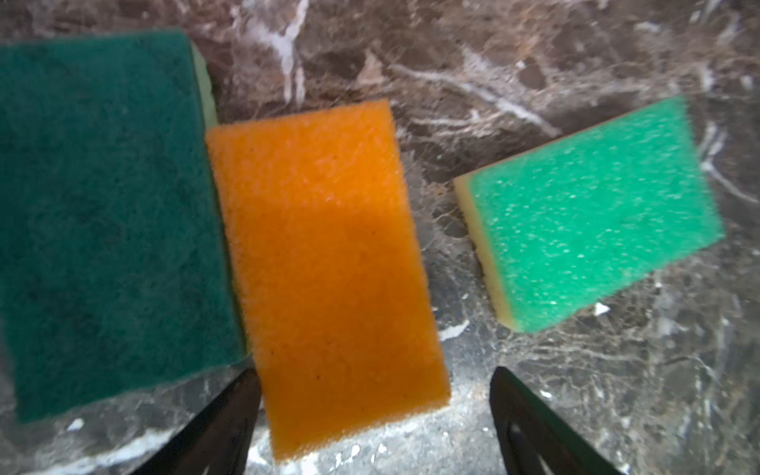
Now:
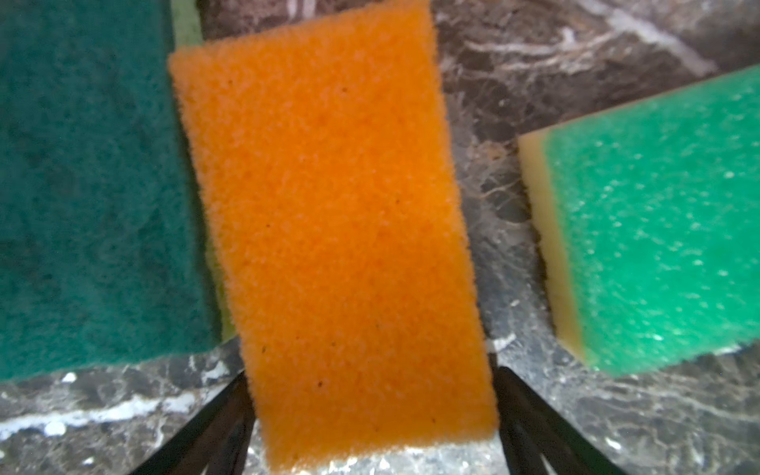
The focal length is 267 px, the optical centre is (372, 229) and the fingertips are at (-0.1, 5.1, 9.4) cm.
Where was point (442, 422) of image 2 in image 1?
[412, 397]
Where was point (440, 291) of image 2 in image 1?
[406, 296]
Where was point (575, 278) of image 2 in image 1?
[499, 270]
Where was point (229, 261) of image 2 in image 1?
[246, 281]
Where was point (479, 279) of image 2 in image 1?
[437, 282]
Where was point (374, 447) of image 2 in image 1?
[361, 425]
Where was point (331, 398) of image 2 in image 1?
[327, 388]
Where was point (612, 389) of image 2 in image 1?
[538, 351]
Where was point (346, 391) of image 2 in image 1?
[339, 380]
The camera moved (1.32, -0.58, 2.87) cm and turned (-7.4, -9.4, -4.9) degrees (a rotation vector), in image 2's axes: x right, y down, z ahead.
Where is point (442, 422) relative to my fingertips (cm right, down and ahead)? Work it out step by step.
Match in image 1: (412, 397)
Lens distortion: small
With the camera's turn undone = (412, 397) rotated by (7.4, 9.4, 4.9) degrees = (441, 361)
Parallax in y = 361 − 422 = -61 px
Pixels from centre = 361 − 229 = 132 px
Depth = (focal length × move down − pixels from centre × move ahead) / parallax = (267 × (-0.58) − 132 × 2.87) / (-61) = (-154.86 − 378.84) / (-61) = -533.7 / (-61) = 8.7 cm
Right of the camera ≈ 2.3 cm
Down from the camera ≈ 5.9 cm
Offset = (right, down, depth) − fingertips = (2.3, 5.9, 8.7) − (-0.1, 5.1, 9.4) = (2.4, 0.8, -0.7) cm
If I closed now, would that point be between the fingertips? maybe
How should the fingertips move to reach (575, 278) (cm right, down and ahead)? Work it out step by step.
Match in image 1: (499, 270)
Lens distortion: small
With the camera's turn undone = (499, 270) rotated by (7.4, 9.4, 4.9) degrees = (552, 251)
Parallax in y = 251 − 278 = -27 px
Pixels from centre = 251 − 229 = 22 px
Depth = (focal length × move down − pixels from centre × move ahead) / parallax = (267 × (-0.58) − 22 × 2.87) / (-27) = (-154.86 − 63.14) / (-27) = -218 / (-27) = 8.1 cm
Right of the camera = (x − centre x) × depth / focal length = (575 − 372) × 8.1 / 267 = 6.2 cm
Down from the camera = (y − centre y) × depth / focal length = (278 − 229) × 8.1 / 267 = 1.5 cm
Offset = (right, down, depth) − fingertips = (6.2, 1.5, 8.1) − (-0.1, 5.1, 9.4) = (6.3, -3.6, -1.3) cm
If I closed now, would that point be between the fingertips? no
